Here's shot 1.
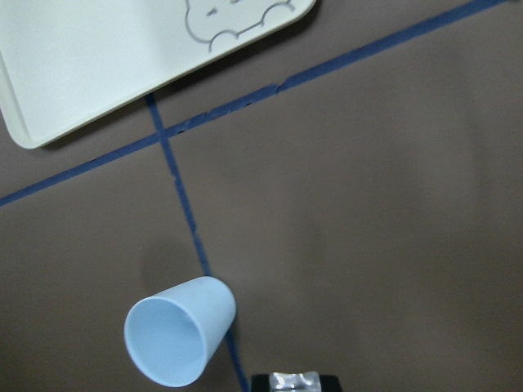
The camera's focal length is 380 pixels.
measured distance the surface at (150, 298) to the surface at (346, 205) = 181 millimeters.
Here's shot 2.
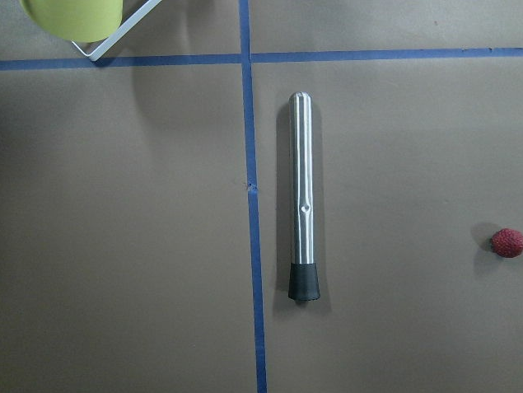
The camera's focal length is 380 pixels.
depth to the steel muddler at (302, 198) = 380 millimeters.
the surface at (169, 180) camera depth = 390 millimeters.
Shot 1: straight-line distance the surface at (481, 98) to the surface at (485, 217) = 90 millimeters.
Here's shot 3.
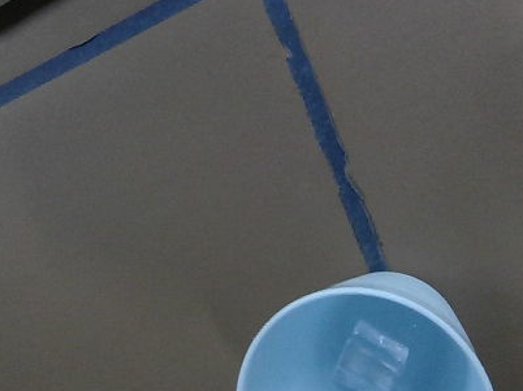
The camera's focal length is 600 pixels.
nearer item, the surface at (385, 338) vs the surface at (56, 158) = The surface at (385, 338).
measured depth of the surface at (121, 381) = 297 millimeters.
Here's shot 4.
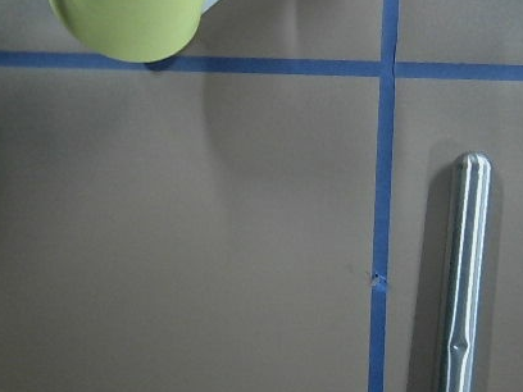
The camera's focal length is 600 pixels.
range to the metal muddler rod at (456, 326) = 355 millimeters.
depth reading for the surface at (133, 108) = 388 millimeters.
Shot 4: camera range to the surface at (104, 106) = 389 millimeters.
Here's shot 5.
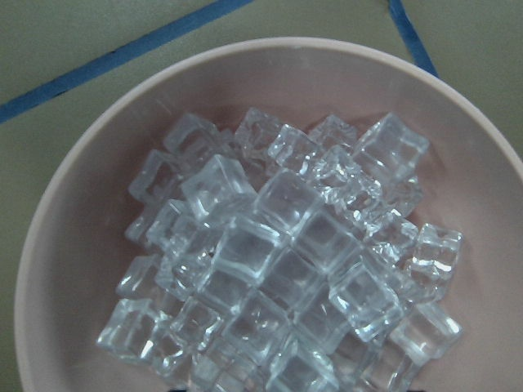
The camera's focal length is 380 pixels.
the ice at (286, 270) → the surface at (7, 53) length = 214 millimeters.
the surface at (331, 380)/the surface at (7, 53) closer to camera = The surface at (331, 380).
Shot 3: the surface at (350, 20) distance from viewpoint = 252 millimeters.
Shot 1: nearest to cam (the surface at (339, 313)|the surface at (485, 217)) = The surface at (485, 217).
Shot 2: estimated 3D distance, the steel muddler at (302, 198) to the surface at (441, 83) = 197 millimeters.
